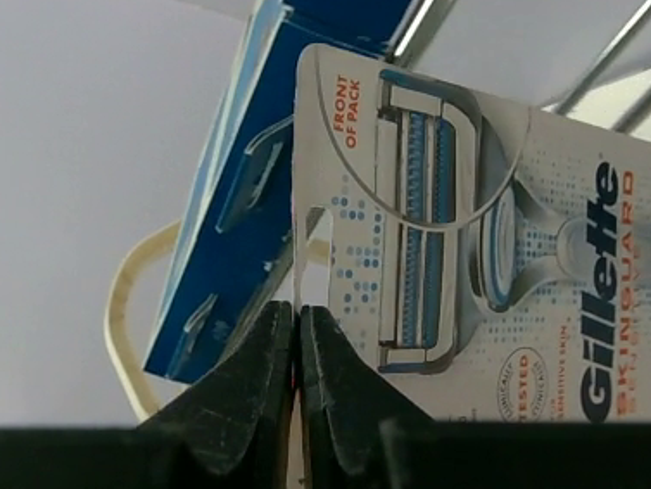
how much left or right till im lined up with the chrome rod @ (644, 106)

171 millimeters to the right

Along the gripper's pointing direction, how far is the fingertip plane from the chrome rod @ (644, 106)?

173 millimeters

